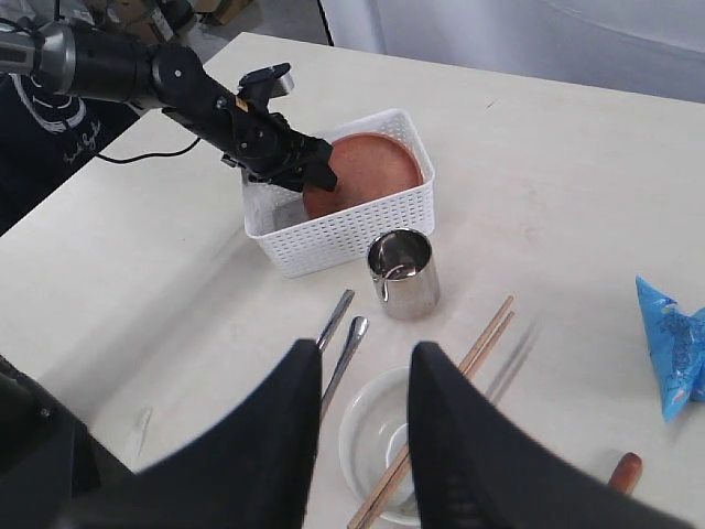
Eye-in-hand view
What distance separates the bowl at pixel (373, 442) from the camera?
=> 0.481 m
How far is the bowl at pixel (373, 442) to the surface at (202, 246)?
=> 0.374 m
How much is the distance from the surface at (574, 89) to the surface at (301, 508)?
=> 0.764 m
